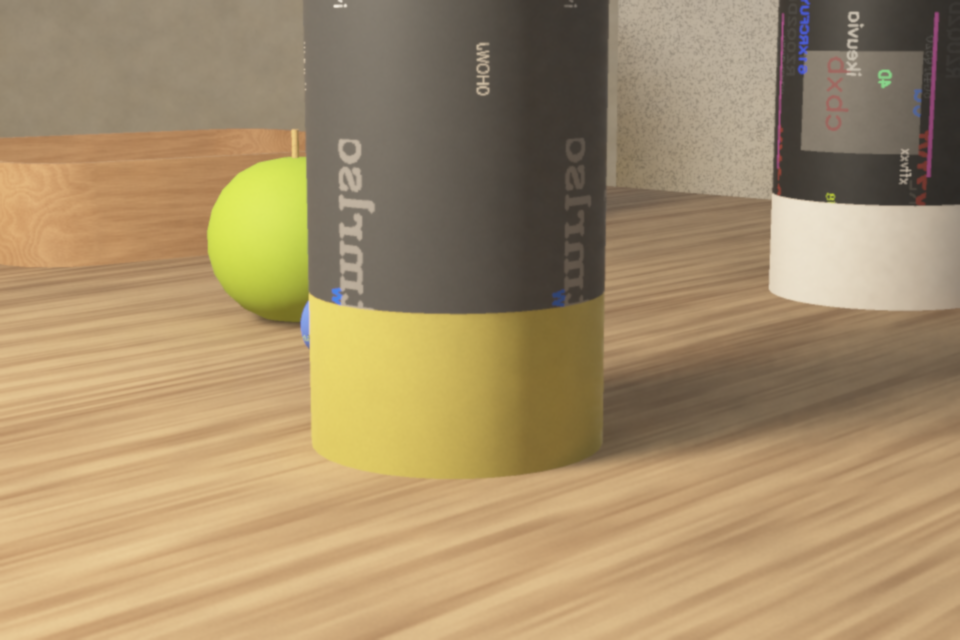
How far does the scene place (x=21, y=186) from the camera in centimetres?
71.1

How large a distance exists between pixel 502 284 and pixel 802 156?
27.8 centimetres

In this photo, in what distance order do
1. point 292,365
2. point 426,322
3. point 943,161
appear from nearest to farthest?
point 426,322 < point 292,365 < point 943,161

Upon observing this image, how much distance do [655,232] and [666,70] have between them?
1.658ft

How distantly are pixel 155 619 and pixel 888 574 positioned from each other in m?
0.142

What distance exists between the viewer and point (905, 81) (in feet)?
1.937

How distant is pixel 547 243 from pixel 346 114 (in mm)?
56

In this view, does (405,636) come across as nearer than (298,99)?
Yes

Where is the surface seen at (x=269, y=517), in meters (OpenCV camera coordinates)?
(-0.046, 0.043, 0.349)

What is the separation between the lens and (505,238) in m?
0.370

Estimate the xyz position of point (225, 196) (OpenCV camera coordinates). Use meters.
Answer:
(-0.091, -0.044, 0.565)

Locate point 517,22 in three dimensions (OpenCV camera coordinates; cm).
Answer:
(0.9, -6.8, 36.2)

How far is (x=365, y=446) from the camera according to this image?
0.384m

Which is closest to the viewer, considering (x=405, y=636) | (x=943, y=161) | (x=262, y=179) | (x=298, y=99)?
(x=405, y=636)

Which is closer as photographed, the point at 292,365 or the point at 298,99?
the point at 292,365

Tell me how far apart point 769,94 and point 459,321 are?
0.926 m

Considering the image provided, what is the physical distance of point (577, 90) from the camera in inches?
14.77

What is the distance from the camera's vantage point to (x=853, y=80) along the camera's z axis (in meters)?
0.596

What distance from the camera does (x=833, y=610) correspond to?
0.293 metres

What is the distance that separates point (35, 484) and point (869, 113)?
0.355 metres

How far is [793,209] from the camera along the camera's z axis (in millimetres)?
624

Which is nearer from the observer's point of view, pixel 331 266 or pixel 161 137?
pixel 331 266

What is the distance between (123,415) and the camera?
1.446ft
